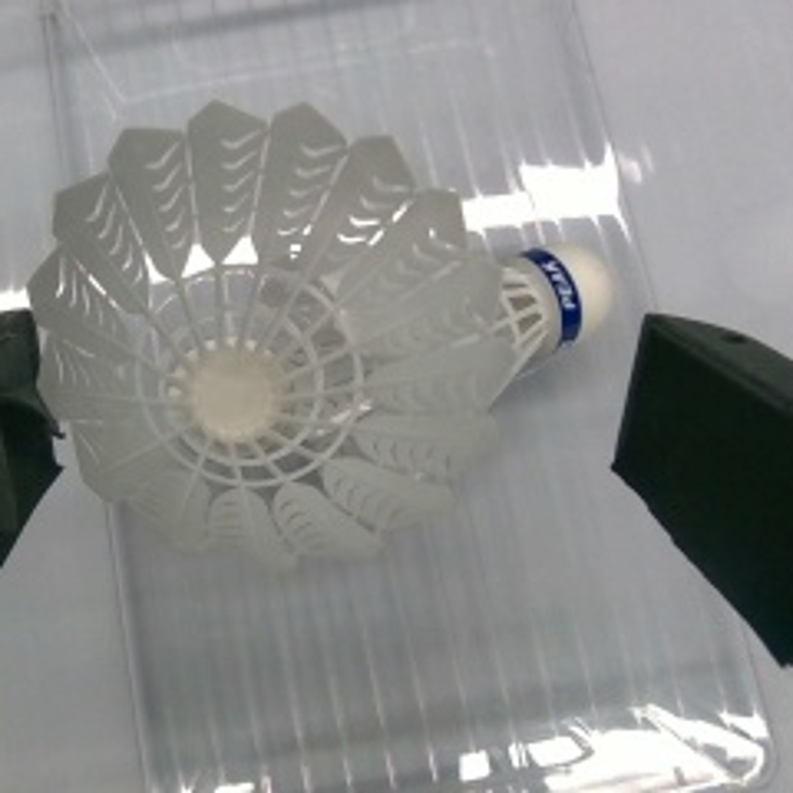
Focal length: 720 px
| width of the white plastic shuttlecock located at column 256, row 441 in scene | 73 mm. |
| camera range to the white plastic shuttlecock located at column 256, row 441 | 108 mm. |
